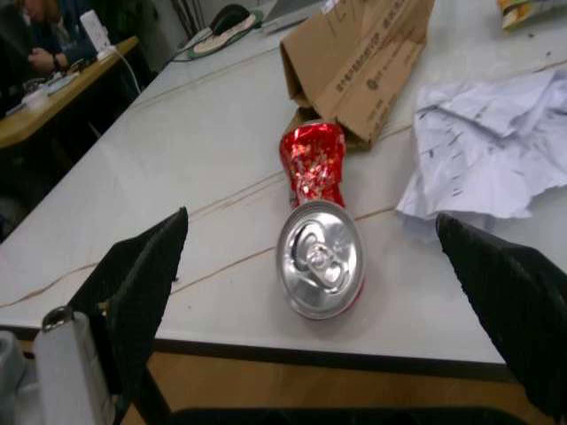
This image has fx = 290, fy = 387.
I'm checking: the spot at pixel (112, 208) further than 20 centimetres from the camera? Yes
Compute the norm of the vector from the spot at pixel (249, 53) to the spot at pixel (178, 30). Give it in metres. Around 2.525 metres
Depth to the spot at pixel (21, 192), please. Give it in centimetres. Around 171.1 centimetres
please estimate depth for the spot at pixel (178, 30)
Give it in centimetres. Around 268.4 centimetres
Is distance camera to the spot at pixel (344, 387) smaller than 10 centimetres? No
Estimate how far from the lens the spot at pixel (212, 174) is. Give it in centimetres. Around 34.1 centimetres
